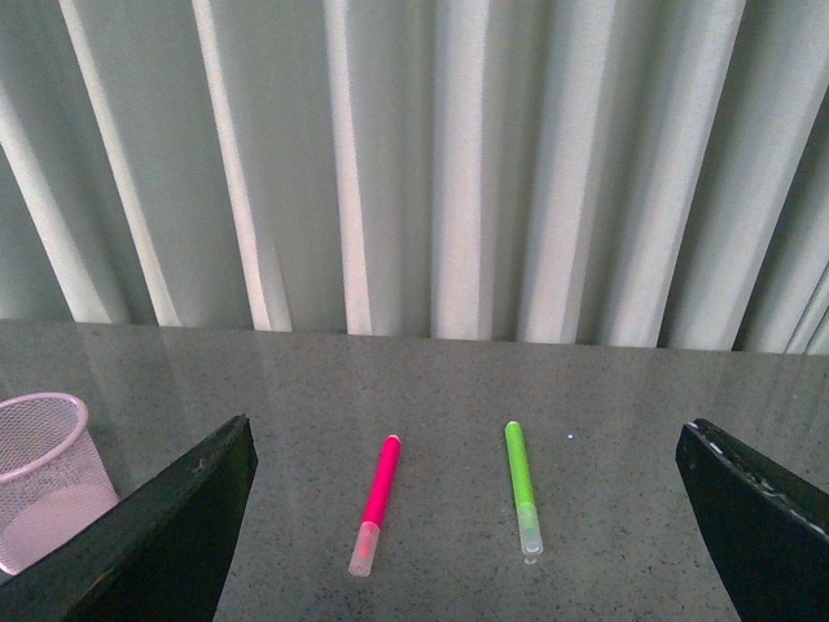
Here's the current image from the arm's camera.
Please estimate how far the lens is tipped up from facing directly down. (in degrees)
Approximately 62 degrees
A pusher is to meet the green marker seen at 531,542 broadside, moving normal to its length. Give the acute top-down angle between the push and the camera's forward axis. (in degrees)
Approximately 88 degrees
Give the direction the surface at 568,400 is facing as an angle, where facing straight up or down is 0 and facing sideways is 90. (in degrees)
Approximately 0 degrees
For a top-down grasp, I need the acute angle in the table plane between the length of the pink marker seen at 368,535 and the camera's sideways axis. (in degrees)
Approximately 81 degrees
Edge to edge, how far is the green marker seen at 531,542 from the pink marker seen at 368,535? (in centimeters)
Approximately 9.6 cm
